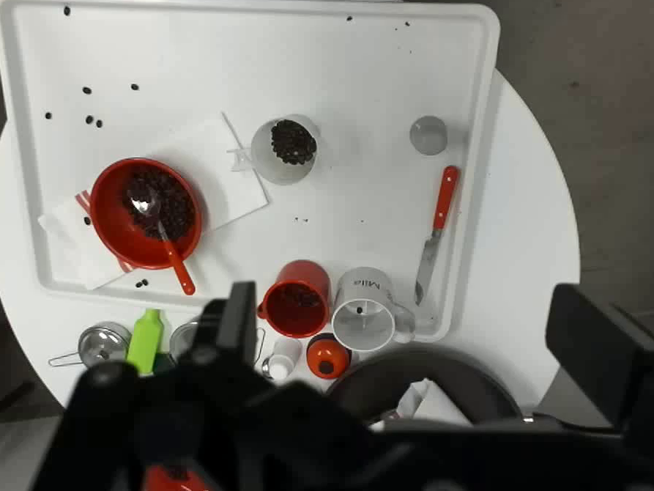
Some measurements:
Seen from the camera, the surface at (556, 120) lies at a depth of 1.485 metres.
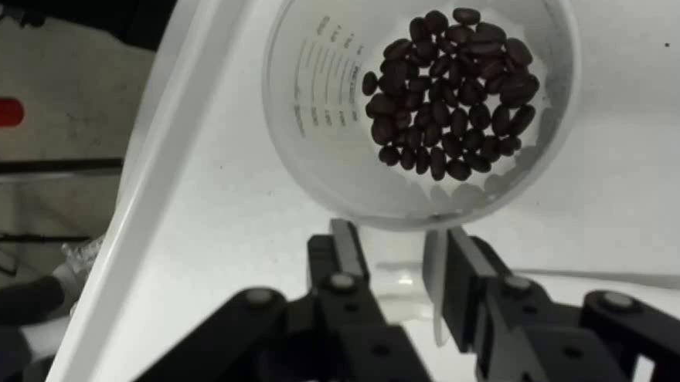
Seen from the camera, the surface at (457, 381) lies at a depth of 0.290 metres.
